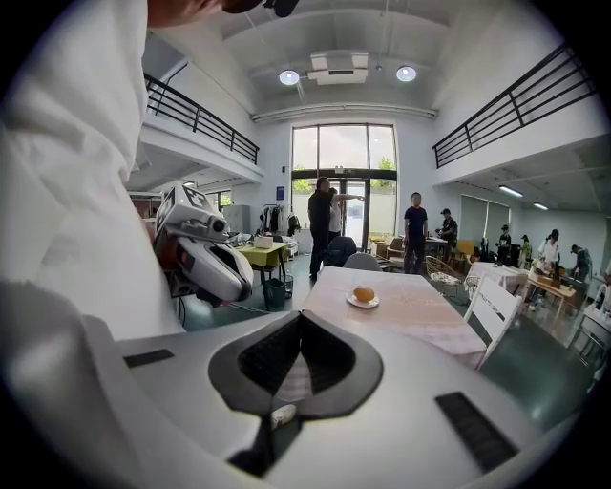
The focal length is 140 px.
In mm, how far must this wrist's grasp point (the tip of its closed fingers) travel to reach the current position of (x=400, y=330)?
510

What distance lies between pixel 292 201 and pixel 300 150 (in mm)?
1925

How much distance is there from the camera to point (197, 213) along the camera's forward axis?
0.17m

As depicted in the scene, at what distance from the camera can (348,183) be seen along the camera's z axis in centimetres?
445.1

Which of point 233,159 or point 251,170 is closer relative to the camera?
point 233,159

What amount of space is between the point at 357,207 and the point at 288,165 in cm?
271.9

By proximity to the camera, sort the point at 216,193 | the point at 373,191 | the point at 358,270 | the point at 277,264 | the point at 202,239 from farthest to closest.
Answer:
the point at 216,193 → the point at 373,191 → the point at 277,264 → the point at 358,270 → the point at 202,239

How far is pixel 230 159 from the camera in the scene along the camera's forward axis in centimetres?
338.2

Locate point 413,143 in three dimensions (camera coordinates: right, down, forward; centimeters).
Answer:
(347.0, -310.7, 341.4)

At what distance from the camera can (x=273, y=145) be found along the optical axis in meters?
4.61

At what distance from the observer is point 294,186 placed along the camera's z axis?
4919 millimetres

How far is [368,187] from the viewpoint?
168.35 inches

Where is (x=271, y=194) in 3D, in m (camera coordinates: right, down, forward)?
(-1.172, -1.650, 4.873)

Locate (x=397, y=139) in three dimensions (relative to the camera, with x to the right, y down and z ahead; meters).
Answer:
(2.948, -3.223, 3.557)

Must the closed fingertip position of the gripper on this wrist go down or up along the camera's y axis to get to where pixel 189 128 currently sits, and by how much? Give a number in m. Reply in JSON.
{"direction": "up", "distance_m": 2.462}

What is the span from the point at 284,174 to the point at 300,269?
11.054 feet

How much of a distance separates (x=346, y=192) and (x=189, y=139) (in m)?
4.43

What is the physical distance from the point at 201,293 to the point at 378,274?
960 millimetres

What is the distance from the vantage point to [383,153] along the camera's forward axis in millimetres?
4009

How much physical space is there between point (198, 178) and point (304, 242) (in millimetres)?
4286

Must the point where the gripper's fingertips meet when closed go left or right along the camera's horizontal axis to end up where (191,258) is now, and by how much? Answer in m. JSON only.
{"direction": "left", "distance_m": 0.115}

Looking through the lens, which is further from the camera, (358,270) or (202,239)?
(358,270)

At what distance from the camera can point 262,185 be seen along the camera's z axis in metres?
4.92

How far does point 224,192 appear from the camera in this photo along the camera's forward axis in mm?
5338

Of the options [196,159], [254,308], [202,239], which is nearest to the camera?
[202,239]

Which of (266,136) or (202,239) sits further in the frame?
(266,136)

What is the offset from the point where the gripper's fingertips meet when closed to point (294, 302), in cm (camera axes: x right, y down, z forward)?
(-13.6, 79.0, 178.9)
